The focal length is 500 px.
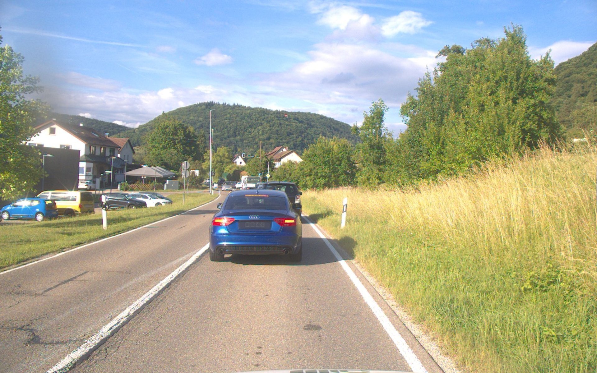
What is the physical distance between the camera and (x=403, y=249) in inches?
384

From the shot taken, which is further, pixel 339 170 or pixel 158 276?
pixel 339 170

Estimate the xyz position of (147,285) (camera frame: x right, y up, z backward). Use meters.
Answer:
(-2.33, -1.46, -7.52)

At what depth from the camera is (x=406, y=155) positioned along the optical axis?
24.3 metres

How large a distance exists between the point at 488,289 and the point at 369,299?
1522mm

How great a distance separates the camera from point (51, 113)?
19838mm

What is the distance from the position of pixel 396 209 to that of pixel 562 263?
28.5 ft

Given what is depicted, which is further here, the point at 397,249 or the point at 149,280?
the point at 397,249

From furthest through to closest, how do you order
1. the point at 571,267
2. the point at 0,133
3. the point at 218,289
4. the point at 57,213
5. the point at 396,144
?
the point at 57,213 → the point at 396,144 → the point at 0,133 → the point at 218,289 → the point at 571,267

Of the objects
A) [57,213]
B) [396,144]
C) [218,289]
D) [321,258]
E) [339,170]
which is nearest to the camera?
[218,289]

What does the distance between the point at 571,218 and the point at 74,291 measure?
287 inches

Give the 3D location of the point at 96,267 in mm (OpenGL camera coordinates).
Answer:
(-3746, -1442, -9072)

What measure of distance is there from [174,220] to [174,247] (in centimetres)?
907

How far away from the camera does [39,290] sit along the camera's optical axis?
6.97 metres

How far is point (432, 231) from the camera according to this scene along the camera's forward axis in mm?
12362

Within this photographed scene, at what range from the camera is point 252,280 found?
8.00 m

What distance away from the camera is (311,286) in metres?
7.57

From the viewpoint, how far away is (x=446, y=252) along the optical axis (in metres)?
9.68

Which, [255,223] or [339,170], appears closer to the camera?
[255,223]

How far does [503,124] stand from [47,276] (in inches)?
600

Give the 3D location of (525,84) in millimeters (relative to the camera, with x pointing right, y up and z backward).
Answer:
(11019, 4693, -24972)

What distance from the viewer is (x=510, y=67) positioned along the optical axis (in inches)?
971

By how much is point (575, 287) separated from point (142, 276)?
20.8ft
